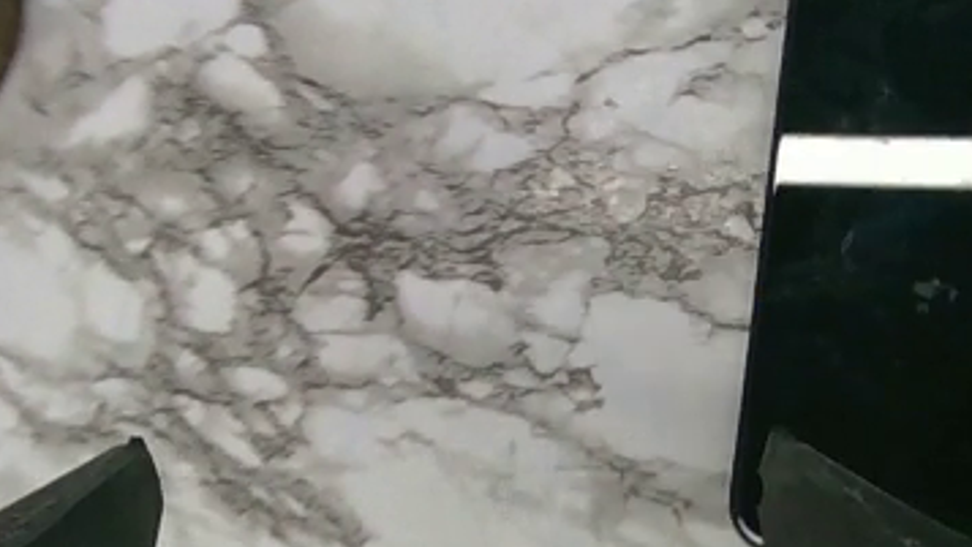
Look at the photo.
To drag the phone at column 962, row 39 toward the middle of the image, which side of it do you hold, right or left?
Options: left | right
left
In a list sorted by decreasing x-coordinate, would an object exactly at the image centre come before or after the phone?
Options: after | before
after
